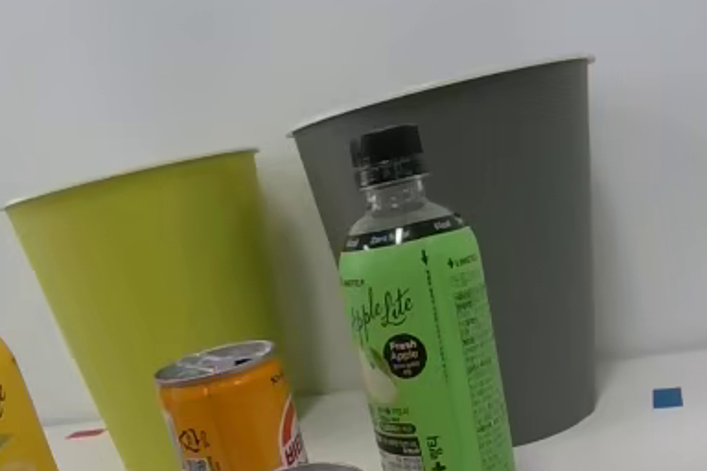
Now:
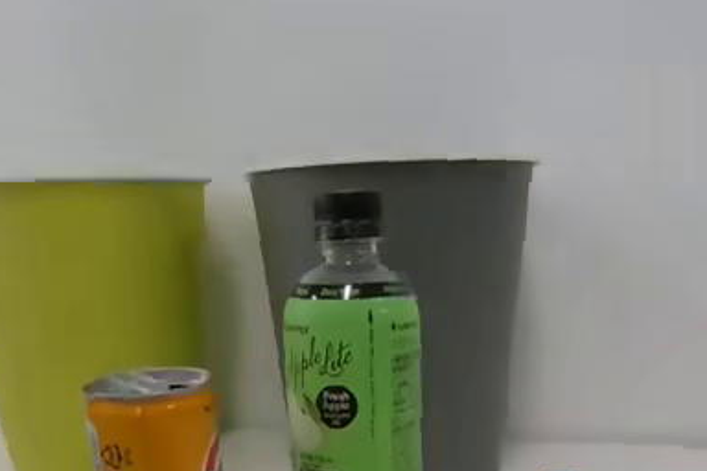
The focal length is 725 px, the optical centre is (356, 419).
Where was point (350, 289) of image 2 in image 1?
[401, 233]
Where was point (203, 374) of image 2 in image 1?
[267, 345]
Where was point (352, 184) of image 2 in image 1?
[394, 122]
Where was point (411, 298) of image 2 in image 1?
[466, 231]
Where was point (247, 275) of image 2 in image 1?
[311, 235]
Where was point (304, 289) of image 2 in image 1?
[354, 241]
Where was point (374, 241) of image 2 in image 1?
[419, 178]
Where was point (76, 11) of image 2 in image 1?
[102, 4]
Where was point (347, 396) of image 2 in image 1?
[413, 343]
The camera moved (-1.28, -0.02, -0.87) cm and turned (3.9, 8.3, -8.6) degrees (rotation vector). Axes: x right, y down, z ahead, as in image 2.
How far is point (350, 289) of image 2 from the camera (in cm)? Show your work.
In image 1: (401, 233)
Lens distortion: small
Corrected for the turn = (401, 233) rotated by (-3.9, -8.3, 8.6) degrees = (320, 286)
Parallax in x = 320 - 350 = -30 px
Pixels from centre = 320 - 356 = -36 px
Depth = (focal length * move right - pixels from centre * move ahead) / parallax = (725 * (-1.28) - (-36) * (-0.87)) / (-30) = (-928 - 31.32) / (-30) = -959.32 / (-30) = 32.0 cm
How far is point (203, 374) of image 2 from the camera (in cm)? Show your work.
In image 1: (267, 345)
Lens distortion: small
Corrected for the turn = (267, 345) rotated by (-3.9, -8.3, 8.6) degrees = (168, 372)
Parallax in x = 168 - 203 = -35 px
Pixels from centre = 168 - 356 = -188 px
Depth = (focal length * move right - pixels from centre * move ahead) / parallax = (725 * (-1.28) - (-188) * (-0.87)) / (-35) = (-928 - 163.56) / (-35) = -1091.56 / (-35) = 31.2 cm
